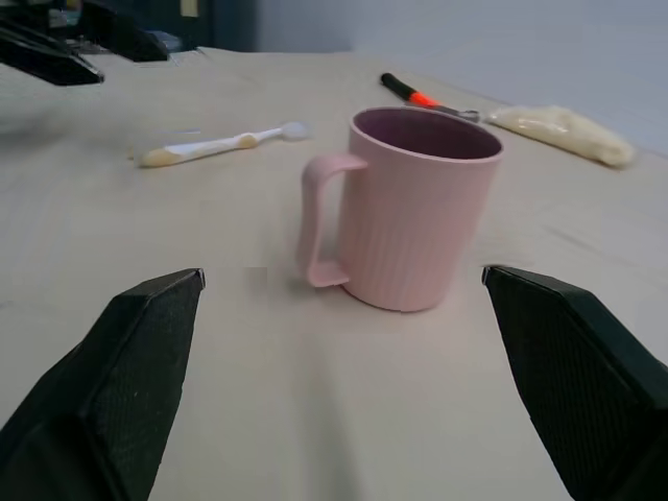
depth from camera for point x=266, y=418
It's roughly 17.2 centimeters from the lens.
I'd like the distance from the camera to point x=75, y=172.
It's about 32.2 centimeters away.
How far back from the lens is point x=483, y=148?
21.8 centimeters from the camera.
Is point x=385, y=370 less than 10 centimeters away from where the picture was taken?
No
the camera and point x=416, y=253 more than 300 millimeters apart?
No
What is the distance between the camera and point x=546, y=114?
Roughly 55.1 centimeters.
